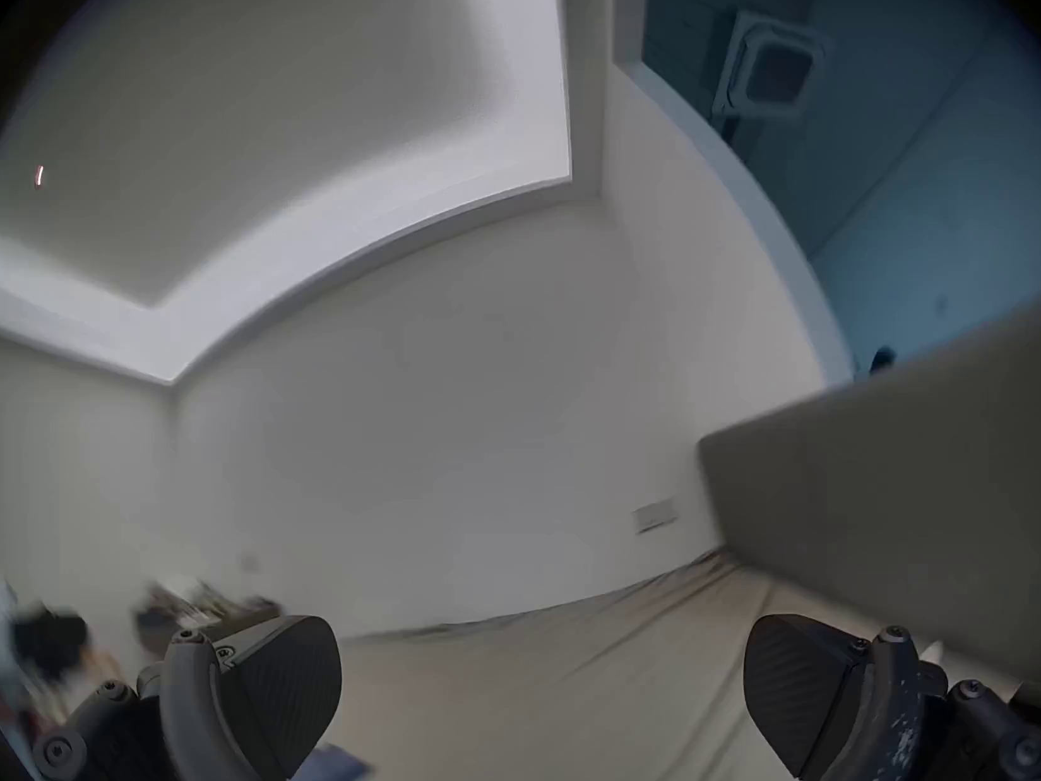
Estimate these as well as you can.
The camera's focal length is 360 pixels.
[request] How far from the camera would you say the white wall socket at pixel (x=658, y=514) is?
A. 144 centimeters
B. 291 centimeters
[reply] A
